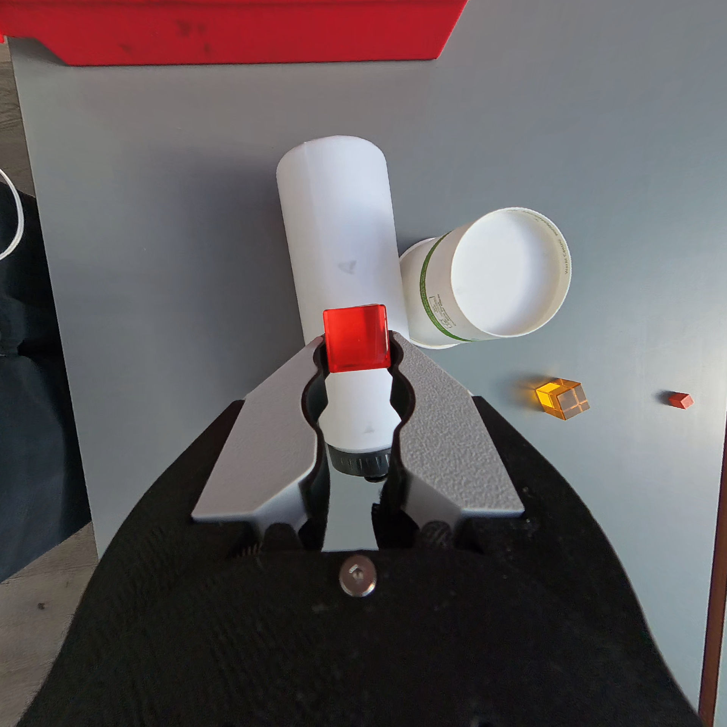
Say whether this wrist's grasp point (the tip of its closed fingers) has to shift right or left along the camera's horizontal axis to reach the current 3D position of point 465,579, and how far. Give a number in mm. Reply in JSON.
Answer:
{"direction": "right", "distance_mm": 18}

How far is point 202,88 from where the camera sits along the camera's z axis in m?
0.222

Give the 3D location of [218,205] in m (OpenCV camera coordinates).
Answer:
(-0.111, -0.121, 0.233)

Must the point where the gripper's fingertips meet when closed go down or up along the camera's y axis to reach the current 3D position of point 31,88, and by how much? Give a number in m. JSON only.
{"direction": "up", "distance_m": 0.178}

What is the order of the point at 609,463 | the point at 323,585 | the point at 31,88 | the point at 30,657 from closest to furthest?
1. the point at 323,585
2. the point at 31,88
3. the point at 609,463
4. the point at 30,657

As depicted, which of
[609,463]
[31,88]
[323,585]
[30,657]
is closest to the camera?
[323,585]

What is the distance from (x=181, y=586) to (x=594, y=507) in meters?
0.364

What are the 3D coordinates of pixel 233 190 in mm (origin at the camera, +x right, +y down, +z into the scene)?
(-99, -132, 232)

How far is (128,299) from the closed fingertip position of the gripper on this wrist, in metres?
0.200

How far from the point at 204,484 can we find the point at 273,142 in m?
0.255

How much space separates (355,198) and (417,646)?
189 mm

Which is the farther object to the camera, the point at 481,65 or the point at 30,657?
the point at 30,657

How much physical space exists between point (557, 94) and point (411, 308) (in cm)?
22.0

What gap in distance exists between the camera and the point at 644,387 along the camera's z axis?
283 mm

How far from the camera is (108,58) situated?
0.679 feet

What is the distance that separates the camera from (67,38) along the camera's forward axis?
0.619 feet

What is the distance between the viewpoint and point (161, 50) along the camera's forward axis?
0.670 ft

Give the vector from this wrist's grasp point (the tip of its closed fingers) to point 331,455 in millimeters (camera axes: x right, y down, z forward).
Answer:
(-21, 77, 60)

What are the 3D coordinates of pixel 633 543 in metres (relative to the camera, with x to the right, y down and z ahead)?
(0.267, 0.178, 0.302)

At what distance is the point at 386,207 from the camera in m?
0.186

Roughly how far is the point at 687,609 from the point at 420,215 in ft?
1.572

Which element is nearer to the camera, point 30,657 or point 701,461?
point 701,461

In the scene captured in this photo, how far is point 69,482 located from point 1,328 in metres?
0.136

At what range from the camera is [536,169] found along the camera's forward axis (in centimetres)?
25.1

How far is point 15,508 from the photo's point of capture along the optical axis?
226 millimetres

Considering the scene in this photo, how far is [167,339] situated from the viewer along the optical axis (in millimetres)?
240

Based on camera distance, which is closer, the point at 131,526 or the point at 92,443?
the point at 131,526
